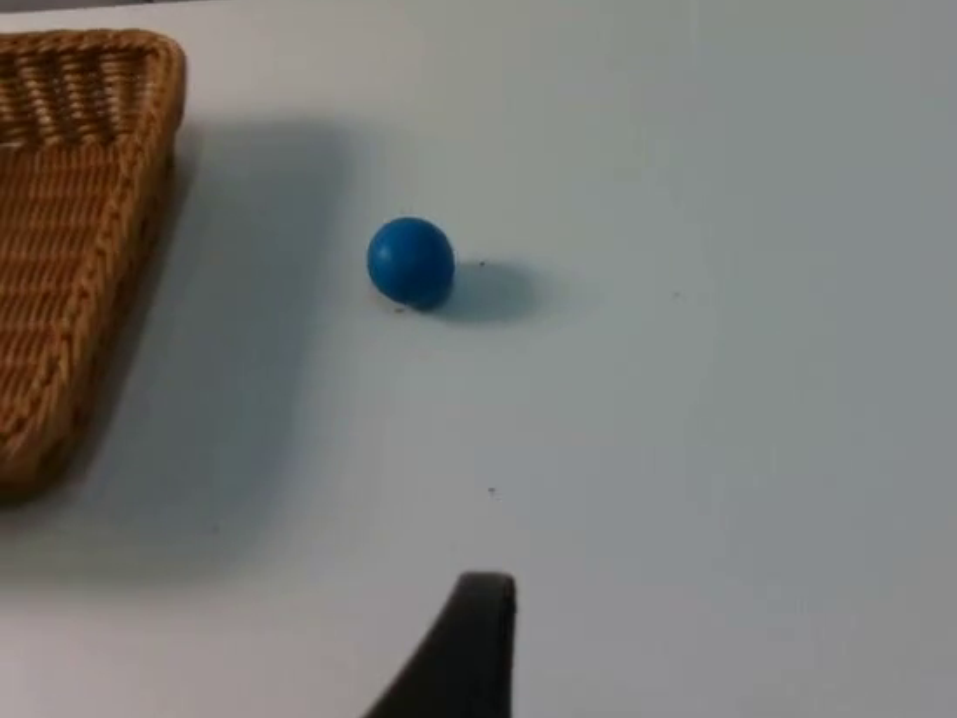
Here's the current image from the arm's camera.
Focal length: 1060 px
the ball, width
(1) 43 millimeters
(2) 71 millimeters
(1)
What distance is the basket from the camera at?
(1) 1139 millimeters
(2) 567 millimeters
(2)
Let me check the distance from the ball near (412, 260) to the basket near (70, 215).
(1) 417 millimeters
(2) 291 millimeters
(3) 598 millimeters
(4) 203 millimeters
(4)
